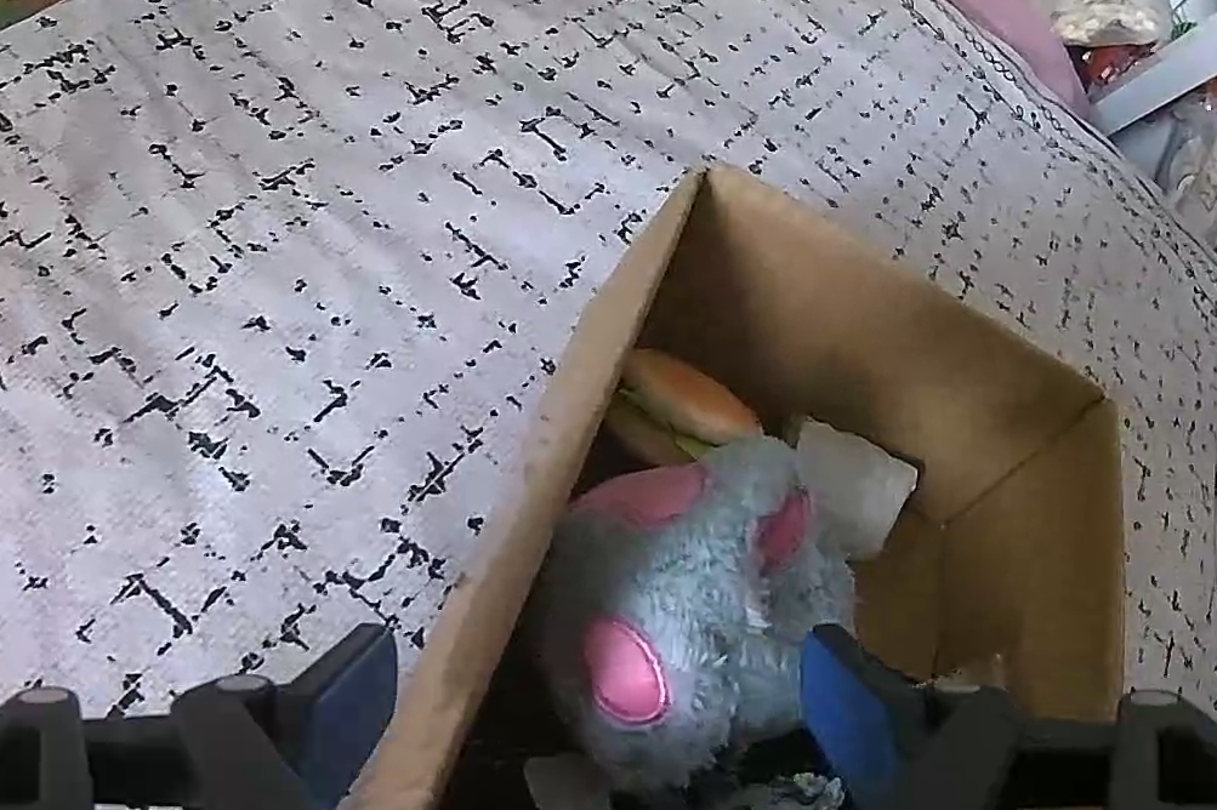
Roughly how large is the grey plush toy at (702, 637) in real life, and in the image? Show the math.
True span ≈ 7.1 cm
Edges: (626, 476), (752, 742)
Span in the image = √((752 − 626)² + (742 − 476)²) = 294 px
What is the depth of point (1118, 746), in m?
0.079
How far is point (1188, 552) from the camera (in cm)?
40.0
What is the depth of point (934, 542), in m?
0.319
